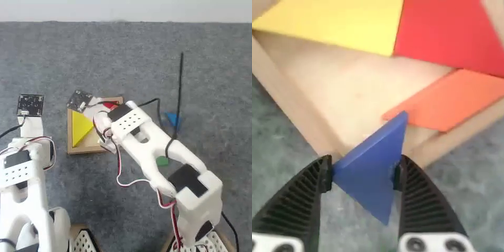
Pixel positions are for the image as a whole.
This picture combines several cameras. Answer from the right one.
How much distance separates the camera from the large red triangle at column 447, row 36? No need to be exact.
About 12 centimetres from the camera.
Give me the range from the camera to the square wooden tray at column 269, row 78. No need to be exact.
Roughly 11 centimetres.
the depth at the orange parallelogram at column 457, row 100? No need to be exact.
Looks like 13 centimetres.
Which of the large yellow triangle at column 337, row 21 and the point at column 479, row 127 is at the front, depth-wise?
It's the large yellow triangle at column 337, row 21.
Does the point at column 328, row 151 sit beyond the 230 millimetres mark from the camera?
No.
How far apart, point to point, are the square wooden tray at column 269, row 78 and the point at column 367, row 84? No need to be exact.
roughly 5 centimetres
